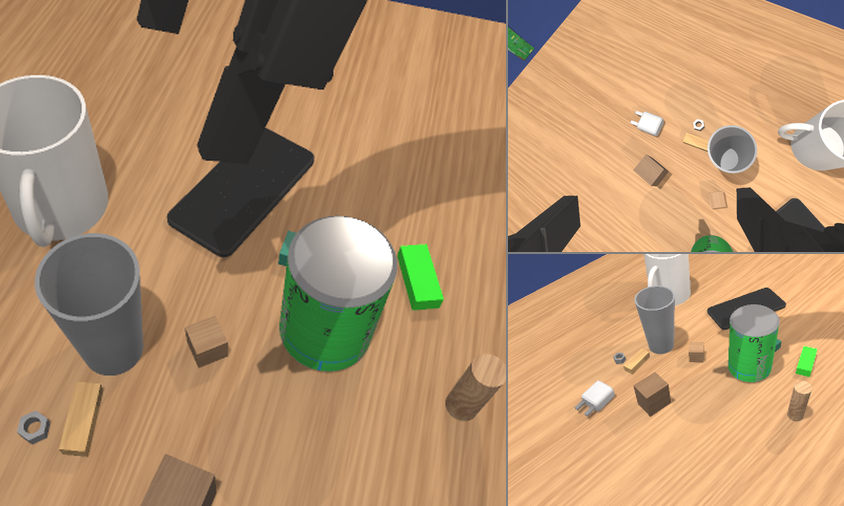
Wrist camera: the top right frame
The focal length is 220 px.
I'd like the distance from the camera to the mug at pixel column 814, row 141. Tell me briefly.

About 31.8 centimetres from the camera.

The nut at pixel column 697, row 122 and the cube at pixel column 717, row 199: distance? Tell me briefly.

About 14.7 centimetres, straight-line.

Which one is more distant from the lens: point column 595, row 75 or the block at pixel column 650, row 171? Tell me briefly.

Point column 595, row 75 is the more distant one.

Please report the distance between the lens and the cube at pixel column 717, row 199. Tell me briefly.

Depth: 37.4 centimetres.

